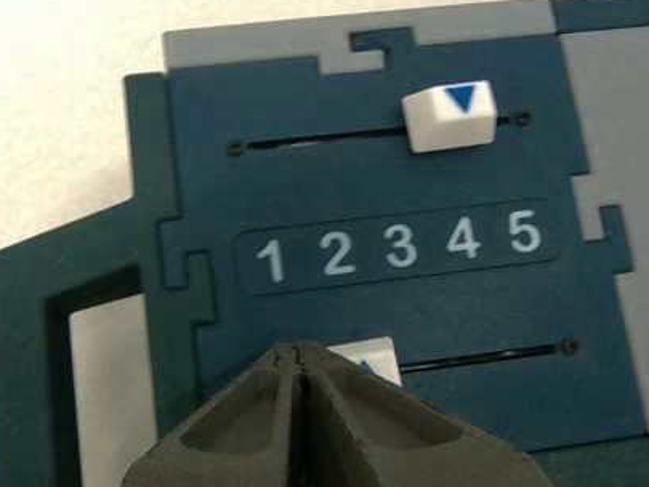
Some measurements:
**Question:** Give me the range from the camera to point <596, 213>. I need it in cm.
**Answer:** 17.3 cm

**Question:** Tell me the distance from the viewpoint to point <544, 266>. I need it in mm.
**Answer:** 168 mm

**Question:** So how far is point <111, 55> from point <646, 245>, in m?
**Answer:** 0.189 m

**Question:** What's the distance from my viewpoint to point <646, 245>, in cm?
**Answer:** 17.4 cm

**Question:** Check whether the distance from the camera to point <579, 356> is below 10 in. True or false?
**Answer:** true

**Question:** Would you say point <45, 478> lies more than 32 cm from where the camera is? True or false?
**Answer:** false

